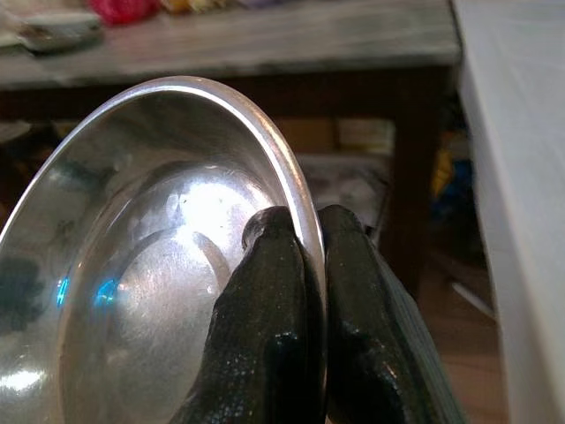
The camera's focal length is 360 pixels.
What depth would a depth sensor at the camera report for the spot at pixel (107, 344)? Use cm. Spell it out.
fifteen centimetres
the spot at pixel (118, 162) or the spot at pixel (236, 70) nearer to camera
the spot at pixel (118, 162)
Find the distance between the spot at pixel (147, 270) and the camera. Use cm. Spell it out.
fifteen centimetres
